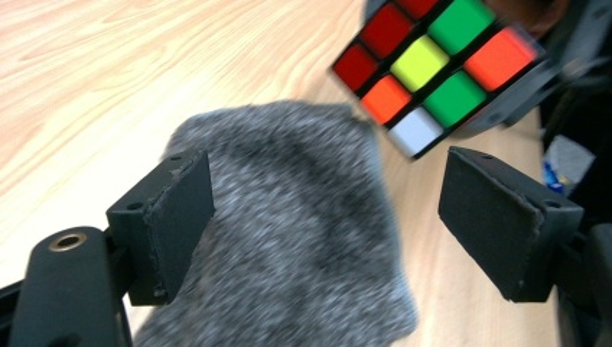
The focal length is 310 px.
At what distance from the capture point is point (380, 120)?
133 millimetres

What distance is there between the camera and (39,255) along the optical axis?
0.06 m

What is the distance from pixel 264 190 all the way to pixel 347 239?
0.06m

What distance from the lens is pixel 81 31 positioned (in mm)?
268

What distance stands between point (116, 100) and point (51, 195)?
0.09 metres

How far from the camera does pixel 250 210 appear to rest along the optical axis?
0.19 meters

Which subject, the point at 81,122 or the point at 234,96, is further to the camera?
the point at 234,96

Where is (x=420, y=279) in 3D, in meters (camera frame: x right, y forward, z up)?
(0.073, 0.198, -0.067)

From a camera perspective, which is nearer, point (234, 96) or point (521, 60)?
point (521, 60)

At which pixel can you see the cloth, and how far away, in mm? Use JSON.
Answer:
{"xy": [289, 239], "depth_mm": 184}

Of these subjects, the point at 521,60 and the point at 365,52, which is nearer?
the point at 521,60

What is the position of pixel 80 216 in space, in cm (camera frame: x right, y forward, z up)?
(-12.8, 17.6, -2.4)

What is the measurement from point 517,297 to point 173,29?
1.073 feet

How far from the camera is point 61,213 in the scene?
0.573 feet

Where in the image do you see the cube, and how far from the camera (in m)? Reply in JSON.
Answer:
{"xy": [439, 65], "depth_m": 0.117}

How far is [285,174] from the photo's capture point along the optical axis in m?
0.20

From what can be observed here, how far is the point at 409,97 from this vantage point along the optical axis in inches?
4.94

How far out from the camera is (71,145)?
0.660 feet

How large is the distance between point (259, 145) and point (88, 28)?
0.21 m
